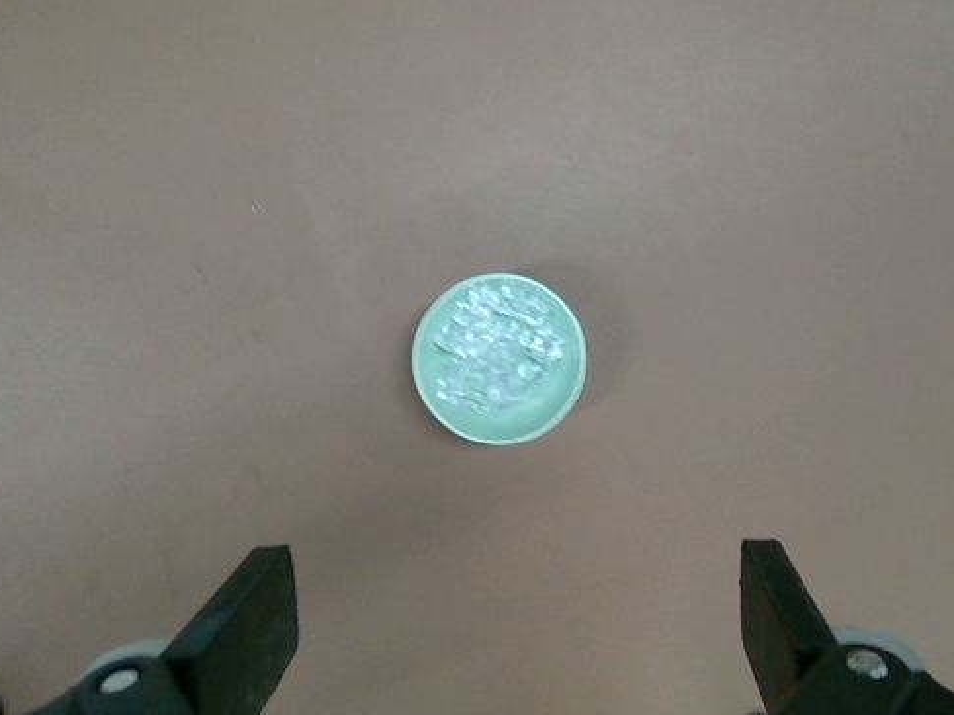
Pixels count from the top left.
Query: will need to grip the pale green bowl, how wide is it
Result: Approximately 136 millimeters.
